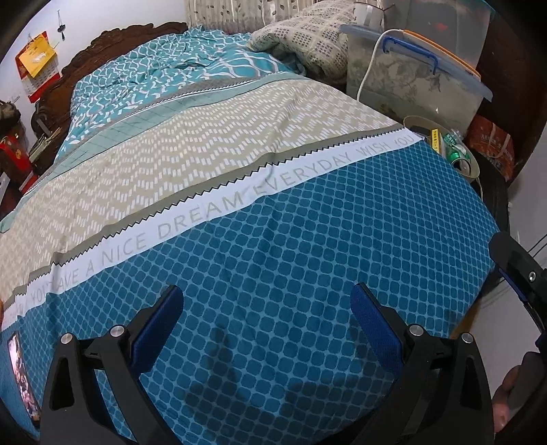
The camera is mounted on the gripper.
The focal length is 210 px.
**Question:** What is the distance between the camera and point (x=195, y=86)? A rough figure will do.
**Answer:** 0.43 meters

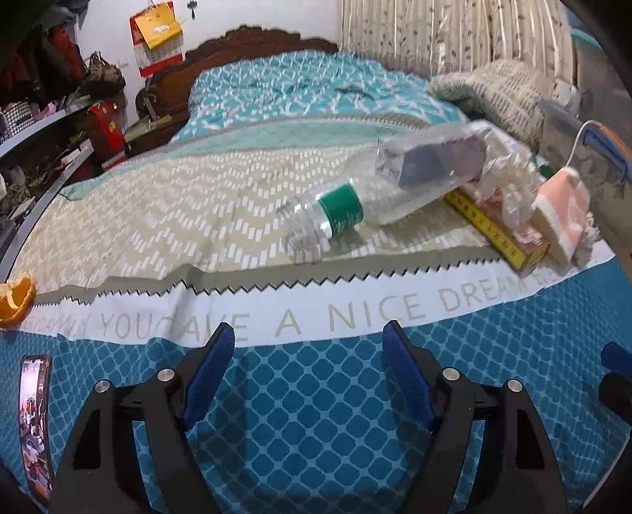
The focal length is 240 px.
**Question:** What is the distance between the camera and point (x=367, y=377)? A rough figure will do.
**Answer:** 0.12 meters

